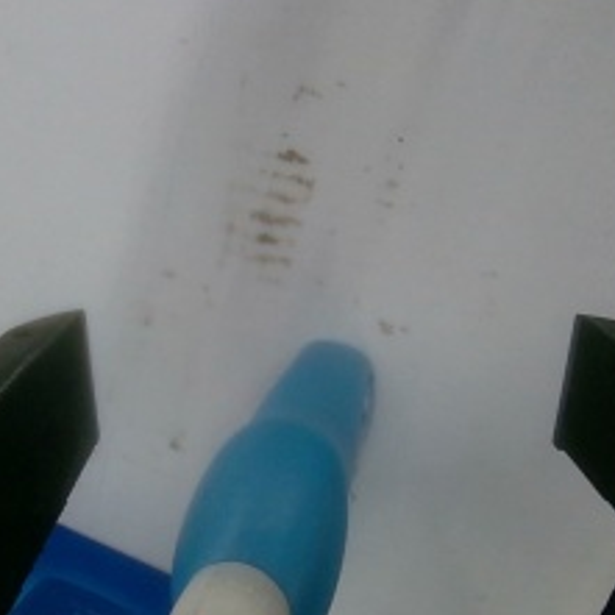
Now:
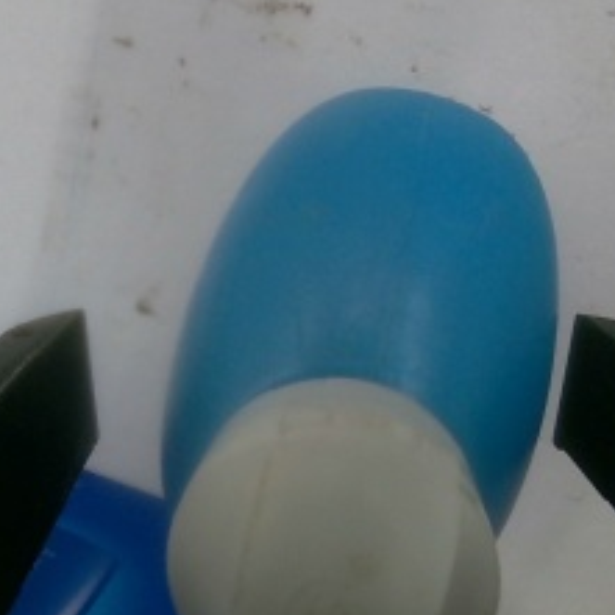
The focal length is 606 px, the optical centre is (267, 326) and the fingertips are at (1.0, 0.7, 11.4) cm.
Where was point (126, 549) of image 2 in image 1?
out of view
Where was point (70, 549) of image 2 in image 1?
out of view
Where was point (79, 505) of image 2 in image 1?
[122, 579]
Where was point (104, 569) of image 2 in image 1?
out of view
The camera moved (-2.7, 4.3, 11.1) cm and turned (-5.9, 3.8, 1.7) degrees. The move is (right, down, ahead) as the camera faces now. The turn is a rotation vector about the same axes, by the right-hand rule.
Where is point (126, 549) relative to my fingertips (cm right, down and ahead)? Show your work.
Same point in image 1: out of view, so can't triangulate
Estimated depth: about 24.3 cm
Right of the camera = (x - centre x) * depth / focal length = (126 - 267) * 24.3 / 606 = -5.7 cm
Down from the camera = (y - centre y) * depth / focal length = (549 - 326) * 24.3 / 606 = 8.9 cm
Offset = (right, down, depth) - fingertips = (-5.7, 8.9, 24.3) - (1.0, 0.7, 11.4) = (-6.7, 8.2, 12.9) cm
Between the fingers? no
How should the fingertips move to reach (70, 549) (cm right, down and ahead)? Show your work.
Same point in image 1: out of view, so can't triangulate
Estimated depth: about 23.3 cm
Right of the camera = (x - centre x) * depth / focal length = (70 - 267) * 23.3 / 606 = -7.6 cm
Down from the camera = (y - centre y) * depth / focal length = (549 - 326) * 23.3 / 606 = 8.6 cm
Offset = (right, down, depth) - fingertips = (-7.6, 8.6, 23.3) - (1.0, 0.7, 11.4) = (-8.6, 7.9, 11.9) cm
Between the fingers? no
